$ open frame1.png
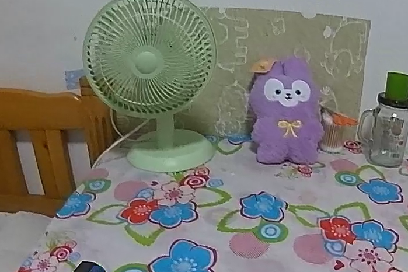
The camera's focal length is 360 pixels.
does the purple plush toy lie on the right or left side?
right
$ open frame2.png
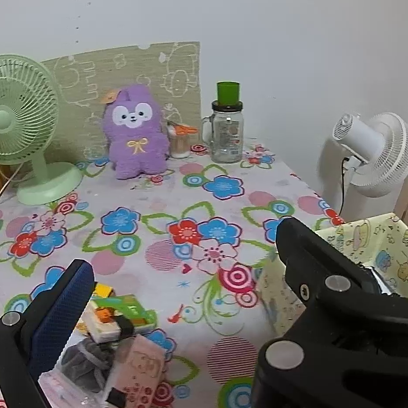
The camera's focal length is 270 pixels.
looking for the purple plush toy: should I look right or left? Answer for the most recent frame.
left
